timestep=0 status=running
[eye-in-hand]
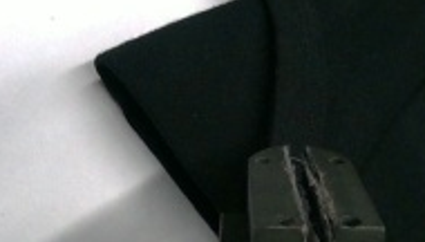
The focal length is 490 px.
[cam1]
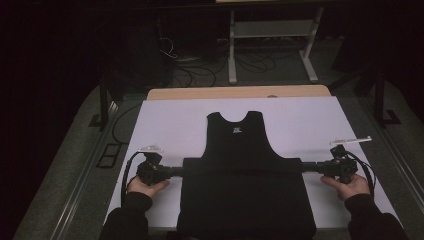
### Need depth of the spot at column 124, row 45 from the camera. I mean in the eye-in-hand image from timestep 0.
Approximately 0.14 m.

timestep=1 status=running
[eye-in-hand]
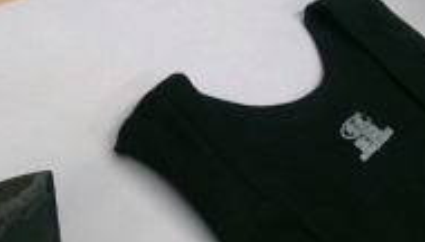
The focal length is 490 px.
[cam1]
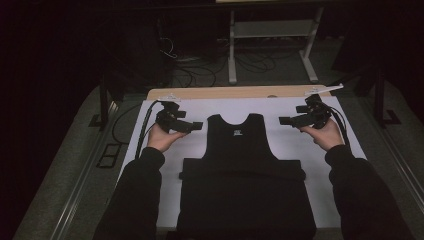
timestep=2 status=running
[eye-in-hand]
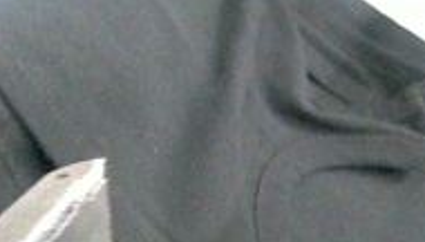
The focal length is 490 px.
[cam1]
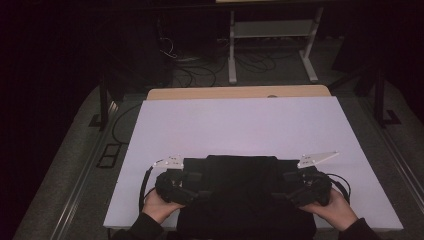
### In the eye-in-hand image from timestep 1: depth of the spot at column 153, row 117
Close to 0.23 m.

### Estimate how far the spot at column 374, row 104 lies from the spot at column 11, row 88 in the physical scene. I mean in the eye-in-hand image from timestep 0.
Around 0.12 m, point to point.

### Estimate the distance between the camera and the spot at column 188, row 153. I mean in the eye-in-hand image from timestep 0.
Maybe 0.12 m.

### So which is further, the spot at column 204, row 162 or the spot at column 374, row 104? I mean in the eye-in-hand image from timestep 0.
I'd go with the spot at column 374, row 104.

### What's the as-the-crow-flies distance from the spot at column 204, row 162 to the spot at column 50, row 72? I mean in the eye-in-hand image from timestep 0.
It's about 0.05 m.

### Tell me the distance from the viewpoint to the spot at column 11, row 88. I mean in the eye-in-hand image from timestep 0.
Somewhere near 0.13 m.

